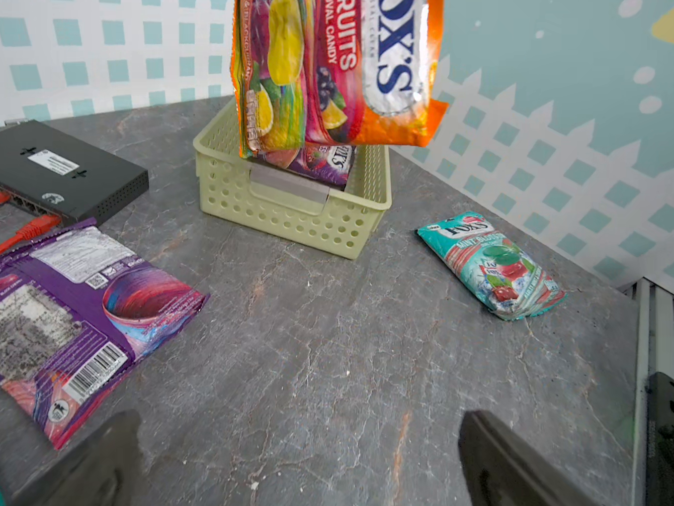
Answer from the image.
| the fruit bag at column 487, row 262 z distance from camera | 40 centimeters. |
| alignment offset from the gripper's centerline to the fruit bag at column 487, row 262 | Right 23 centimeters, down 11 centimeters. |
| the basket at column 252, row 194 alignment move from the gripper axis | Left 4 centimeters, down 3 centimeters. |
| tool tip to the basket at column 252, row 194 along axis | 27 centimeters. |
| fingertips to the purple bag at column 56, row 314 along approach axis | 13 centimeters. |
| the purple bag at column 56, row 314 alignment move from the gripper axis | Left 17 centimeters, down 6 centimeters. |
